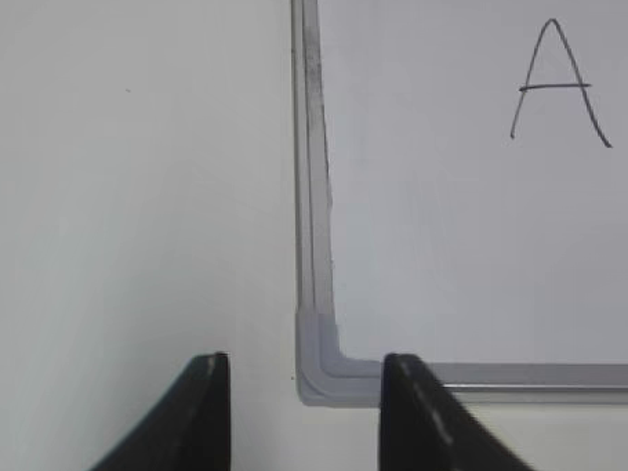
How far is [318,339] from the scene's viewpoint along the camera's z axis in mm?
330

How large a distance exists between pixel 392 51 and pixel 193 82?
5.10 inches

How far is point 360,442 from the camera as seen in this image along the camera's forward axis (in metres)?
0.32

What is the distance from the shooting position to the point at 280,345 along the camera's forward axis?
0.33 m

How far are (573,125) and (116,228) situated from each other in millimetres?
276

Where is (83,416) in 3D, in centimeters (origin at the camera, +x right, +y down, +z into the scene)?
(-10.5, 8.2, 30.6)

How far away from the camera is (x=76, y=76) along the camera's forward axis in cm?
41.5

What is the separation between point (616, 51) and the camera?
45.4 cm

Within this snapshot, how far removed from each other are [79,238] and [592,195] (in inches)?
11.18

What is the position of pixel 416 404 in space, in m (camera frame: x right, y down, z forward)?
(0.014, 0.024, 0.097)

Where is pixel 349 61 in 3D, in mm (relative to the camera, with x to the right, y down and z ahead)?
(23, -111, 432)

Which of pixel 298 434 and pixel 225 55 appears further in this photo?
pixel 225 55

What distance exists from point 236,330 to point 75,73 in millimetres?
202

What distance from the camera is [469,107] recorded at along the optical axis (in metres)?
0.42

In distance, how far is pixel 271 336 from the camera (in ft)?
1.10

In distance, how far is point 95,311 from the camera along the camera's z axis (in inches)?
13.09

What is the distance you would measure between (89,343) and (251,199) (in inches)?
4.57

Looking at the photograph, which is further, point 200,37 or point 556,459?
point 200,37

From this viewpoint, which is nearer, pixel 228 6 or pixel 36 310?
pixel 36 310

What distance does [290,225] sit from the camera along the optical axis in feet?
1.22
